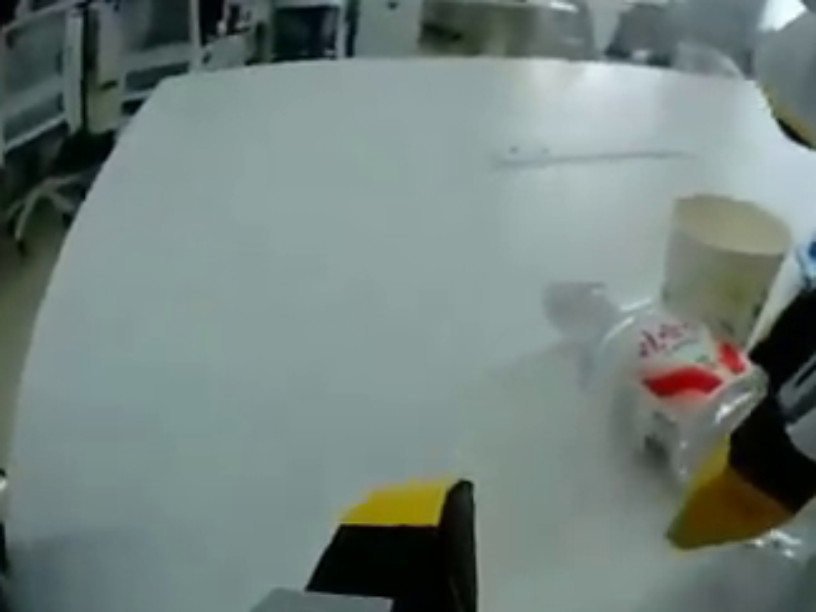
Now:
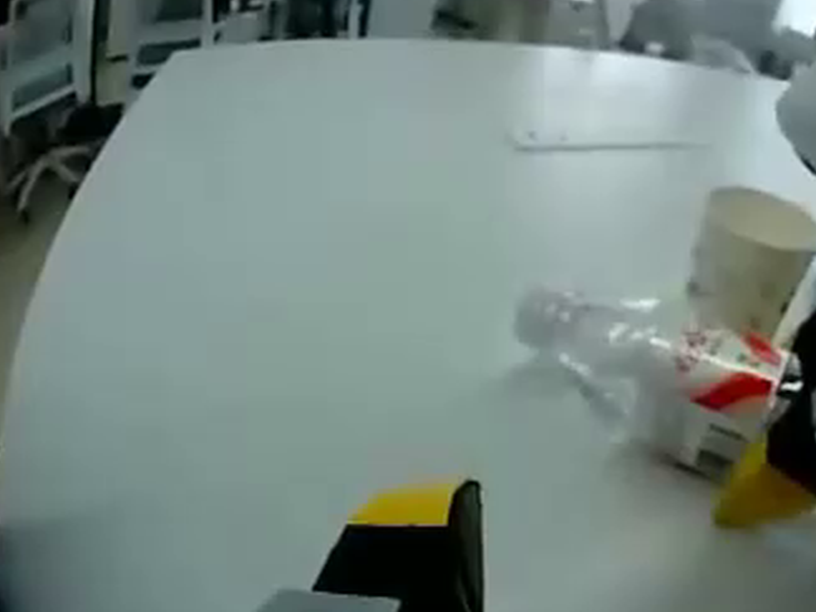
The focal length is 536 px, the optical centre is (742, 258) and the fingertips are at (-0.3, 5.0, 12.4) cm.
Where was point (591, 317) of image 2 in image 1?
[578, 328]
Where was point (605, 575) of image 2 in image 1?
[596, 580]
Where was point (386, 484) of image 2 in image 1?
[380, 484]
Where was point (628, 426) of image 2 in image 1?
[616, 434]
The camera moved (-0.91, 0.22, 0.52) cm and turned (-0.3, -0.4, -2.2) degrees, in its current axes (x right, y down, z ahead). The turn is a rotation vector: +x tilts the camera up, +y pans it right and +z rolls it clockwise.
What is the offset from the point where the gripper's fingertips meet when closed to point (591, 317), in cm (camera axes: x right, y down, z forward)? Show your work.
Match in image 1: (578, 328)
Lens distortion: too large to triangulate
Depth by eye ≈ 23.7 cm
Right of the camera ≈ -6.9 cm
Down from the camera ≈ 2.7 cm
Offset = (right, down, depth) - fingertips = (-6.9, 2.7, 23.7) - (-0.3, 5.0, 12.4) = (-6.6, -2.3, 11.3) cm
Would closing now pinch that exact spot? no
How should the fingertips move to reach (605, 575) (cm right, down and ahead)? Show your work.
Match in image 1: (596, 580)
Lens distortion: too large to triangulate
Depth by eye ≈ 15.8 cm
Right of the camera ≈ -4.7 cm
Down from the camera ≈ 11.0 cm
Offset = (right, down, depth) - fingertips = (-4.7, 11.0, 15.8) - (-0.3, 5.0, 12.4) = (-4.4, 6.0, 3.4) cm
Would closing now pinch that exact spot? no
